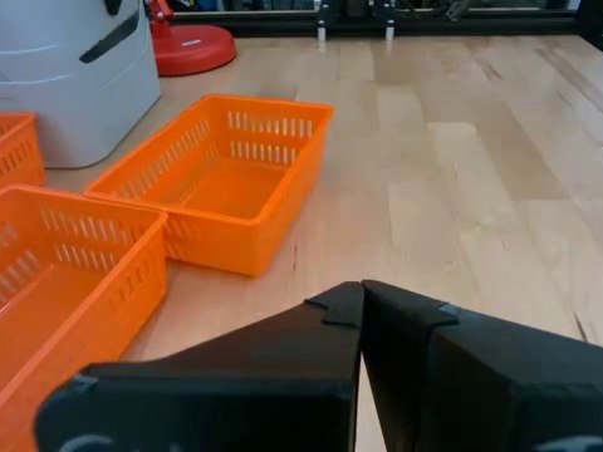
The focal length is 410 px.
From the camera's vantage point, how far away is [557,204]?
0.30 meters

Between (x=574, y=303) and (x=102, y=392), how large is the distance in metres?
0.27

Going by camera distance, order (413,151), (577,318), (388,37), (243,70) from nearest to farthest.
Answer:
(577,318), (413,151), (243,70), (388,37)

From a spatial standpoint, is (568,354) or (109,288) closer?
(568,354)

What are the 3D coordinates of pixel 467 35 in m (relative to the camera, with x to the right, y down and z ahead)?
(0.275, -0.315, 0.655)

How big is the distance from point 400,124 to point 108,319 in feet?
1.08

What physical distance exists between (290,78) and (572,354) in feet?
1.74

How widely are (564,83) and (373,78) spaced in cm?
23.7

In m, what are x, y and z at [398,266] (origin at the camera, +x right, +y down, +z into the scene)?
(0.064, 0.027, 0.264)

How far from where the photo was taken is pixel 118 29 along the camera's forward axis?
0.39 metres

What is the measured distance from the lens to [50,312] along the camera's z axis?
25.0cm

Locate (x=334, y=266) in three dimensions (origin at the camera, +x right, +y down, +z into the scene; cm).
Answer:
(2.2, 2.7, 26.7)

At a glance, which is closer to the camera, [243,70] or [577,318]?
[577,318]

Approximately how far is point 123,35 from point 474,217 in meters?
0.36

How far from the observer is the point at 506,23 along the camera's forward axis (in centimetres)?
64.9

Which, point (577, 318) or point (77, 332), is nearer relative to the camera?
point (77, 332)

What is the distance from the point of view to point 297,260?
0.898 feet

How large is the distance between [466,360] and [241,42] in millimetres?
703

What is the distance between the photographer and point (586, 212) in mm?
295

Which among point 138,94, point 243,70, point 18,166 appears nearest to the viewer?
point 18,166

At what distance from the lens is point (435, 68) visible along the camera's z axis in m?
0.54

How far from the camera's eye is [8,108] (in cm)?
35.7

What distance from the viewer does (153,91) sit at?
0.48m
